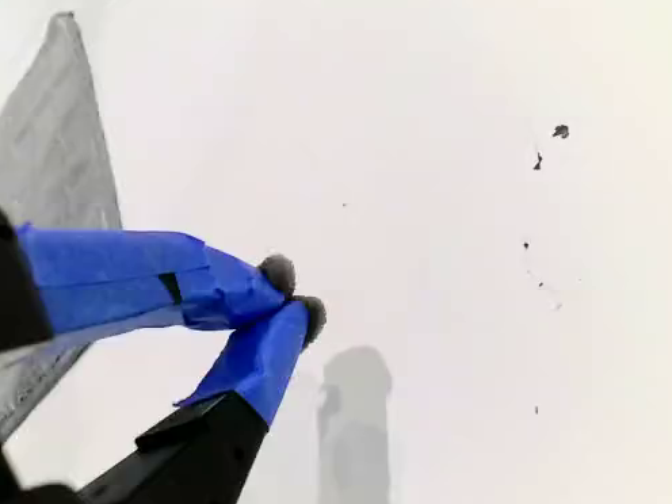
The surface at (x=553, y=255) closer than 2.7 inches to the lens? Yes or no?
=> no
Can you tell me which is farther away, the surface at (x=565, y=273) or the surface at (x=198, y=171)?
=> When the surface at (x=565, y=273) and the surface at (x=198, y=171) are compared by camera distance, the farther is the surface at (x=198, y=171).
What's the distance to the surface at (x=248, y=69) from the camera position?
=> The distance between the lens and the surface at (x=248, y=69) is 9.5 inches.
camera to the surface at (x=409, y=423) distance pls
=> The distance from the camera to the surface at (x=409, y=423) is 5.6 inches.
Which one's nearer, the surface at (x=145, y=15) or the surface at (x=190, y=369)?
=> In the depth comparison of the surface at (x=145, y=15) and the surface at (x=190, y=369), the closer one is the surface at (x=190, y=369).
